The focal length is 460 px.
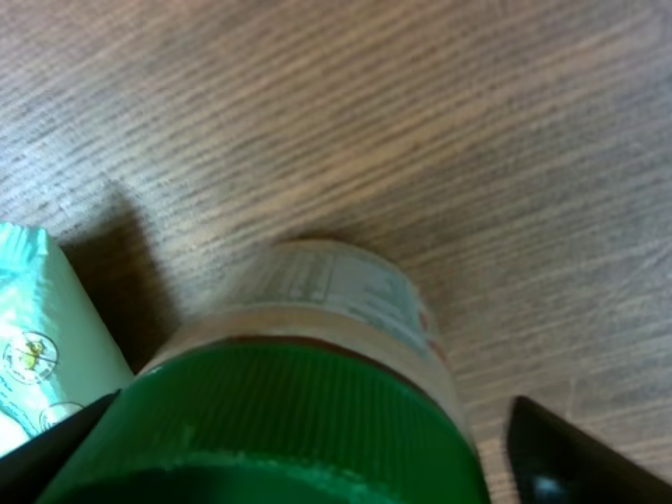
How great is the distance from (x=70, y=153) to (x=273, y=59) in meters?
0.063

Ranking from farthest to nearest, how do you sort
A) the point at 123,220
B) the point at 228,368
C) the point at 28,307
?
the point at 123,220 > the point at 28,307 > the point at 228,368

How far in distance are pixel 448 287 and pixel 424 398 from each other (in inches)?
2.15

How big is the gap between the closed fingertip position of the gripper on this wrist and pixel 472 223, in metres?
0.063

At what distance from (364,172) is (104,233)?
77mm

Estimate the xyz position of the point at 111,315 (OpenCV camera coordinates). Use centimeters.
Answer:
(-6.9, 1.9, 13.6)

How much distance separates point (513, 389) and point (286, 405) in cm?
9.5

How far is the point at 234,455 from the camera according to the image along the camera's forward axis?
53mm

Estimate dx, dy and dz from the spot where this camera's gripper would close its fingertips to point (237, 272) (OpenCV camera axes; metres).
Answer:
(-0.023, -0.029, 0.029)

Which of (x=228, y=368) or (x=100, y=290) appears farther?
(x=100, y=290)

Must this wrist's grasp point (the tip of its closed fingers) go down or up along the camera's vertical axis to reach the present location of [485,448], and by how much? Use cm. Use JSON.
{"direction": "down", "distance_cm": 2.5}

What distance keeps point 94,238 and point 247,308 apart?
72 millimetres

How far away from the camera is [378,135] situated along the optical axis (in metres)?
0.115

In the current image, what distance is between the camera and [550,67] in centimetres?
10.8

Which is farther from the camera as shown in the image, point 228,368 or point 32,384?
point 32,384

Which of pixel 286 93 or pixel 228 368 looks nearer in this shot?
pixel 228 368

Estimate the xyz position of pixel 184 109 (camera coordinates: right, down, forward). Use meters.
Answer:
(-0.040, -0.037, 0.117)

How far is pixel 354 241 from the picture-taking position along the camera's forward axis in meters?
0.123

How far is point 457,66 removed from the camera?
4.31 inches

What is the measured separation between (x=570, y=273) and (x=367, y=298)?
62mm

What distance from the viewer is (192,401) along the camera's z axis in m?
0.061

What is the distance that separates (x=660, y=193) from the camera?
0.375 feet

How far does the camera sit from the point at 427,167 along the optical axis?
117 millimetres

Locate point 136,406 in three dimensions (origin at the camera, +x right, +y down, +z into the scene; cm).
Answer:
(-2.9, 2.3, 6.5)

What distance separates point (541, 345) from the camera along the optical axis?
0.128m

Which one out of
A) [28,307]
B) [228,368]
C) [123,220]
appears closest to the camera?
[228,368]

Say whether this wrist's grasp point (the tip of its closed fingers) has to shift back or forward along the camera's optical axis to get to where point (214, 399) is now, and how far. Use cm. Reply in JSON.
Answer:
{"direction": "back", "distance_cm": 3.4}
